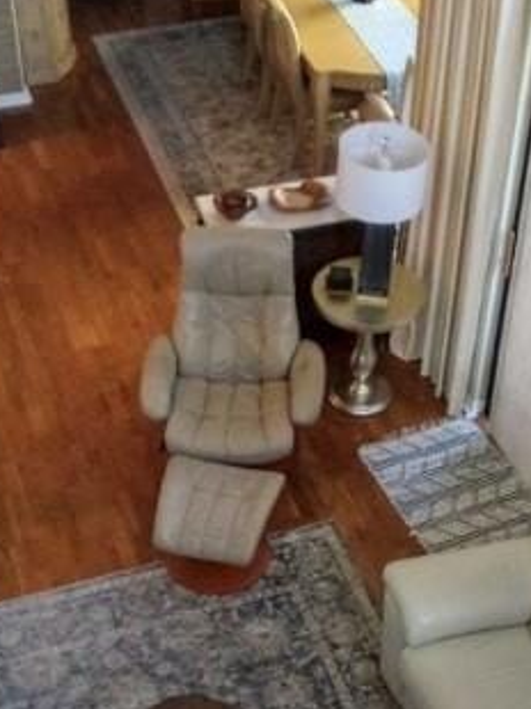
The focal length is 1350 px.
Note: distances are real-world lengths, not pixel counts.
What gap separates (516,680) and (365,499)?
57.2 inches

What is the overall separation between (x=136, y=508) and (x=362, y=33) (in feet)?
12.0

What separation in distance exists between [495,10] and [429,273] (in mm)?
1486

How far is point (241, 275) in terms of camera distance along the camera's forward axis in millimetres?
6121

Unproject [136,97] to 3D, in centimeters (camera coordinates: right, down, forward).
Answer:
(-83, -164, 887)

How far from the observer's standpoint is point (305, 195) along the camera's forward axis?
666cm

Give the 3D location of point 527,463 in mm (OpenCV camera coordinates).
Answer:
(1167, 486, 5960)

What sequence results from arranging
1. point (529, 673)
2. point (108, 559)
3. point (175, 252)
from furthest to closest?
point (175, 252) > point (108, 559) > point (529, 673)

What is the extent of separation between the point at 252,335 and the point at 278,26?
2.74 meters

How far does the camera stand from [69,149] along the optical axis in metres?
8.39

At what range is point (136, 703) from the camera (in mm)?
5063

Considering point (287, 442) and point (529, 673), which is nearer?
point (529, 673)

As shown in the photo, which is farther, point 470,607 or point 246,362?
point 246,362

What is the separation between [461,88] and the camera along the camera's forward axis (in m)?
5.71

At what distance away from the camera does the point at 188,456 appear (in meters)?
5.73

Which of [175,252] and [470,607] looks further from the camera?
[175,252]

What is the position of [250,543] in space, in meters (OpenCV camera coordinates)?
(-0.06, 0.76, 5.36)

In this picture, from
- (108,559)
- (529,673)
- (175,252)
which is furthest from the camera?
(175,252)

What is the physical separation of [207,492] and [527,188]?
182 centimetres

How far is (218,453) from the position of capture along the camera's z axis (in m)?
5.71

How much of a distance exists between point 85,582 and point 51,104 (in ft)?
13.8

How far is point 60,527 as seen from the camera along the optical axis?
5803 mm

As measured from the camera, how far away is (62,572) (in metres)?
5.59
